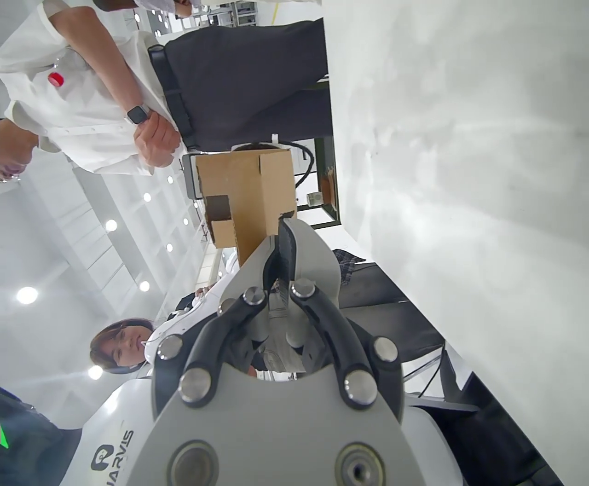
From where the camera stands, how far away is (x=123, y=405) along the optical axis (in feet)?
1.11

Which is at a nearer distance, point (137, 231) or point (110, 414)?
point (110, 414)

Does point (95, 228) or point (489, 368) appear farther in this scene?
point (95, 228)

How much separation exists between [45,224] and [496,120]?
4999 millimetres

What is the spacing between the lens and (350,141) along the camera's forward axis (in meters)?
0.50

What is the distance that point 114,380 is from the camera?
349.2cm

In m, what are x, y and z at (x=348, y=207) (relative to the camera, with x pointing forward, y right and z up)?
(0.626, 0.175, 0.074)

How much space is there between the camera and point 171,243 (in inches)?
209.96

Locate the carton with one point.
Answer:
[258,193]

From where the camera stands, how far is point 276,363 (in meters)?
0.69

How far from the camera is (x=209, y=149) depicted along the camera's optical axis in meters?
0.69

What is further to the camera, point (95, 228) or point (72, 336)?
point (95, 228)

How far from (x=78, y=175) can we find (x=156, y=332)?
4.78 metres

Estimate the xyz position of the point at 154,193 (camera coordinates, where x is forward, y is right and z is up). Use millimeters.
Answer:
(5022, -3064, 904)

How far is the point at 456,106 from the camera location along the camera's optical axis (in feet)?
0.73

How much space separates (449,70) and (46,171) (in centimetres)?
503.9

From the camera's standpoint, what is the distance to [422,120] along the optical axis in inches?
10.97

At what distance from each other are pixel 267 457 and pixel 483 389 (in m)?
0.85
